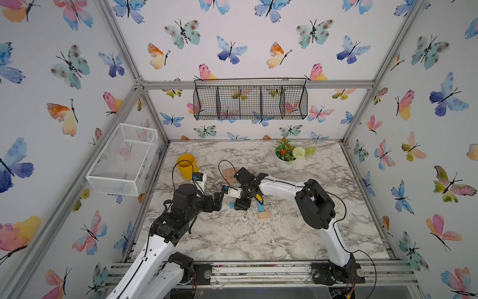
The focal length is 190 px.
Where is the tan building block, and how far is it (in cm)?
(264, 214), 90.8 cm
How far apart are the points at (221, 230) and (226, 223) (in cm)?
3.6
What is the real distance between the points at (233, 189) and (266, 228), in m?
0.239
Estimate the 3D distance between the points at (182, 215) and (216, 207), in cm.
15.3
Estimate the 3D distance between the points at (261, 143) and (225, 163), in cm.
27.2
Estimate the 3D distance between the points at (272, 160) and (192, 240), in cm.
60.9
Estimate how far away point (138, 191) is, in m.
0.662
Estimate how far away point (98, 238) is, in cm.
71.2
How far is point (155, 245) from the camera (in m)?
0.483
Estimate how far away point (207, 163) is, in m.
1.122
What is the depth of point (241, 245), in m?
0.831
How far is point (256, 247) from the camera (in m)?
0.825
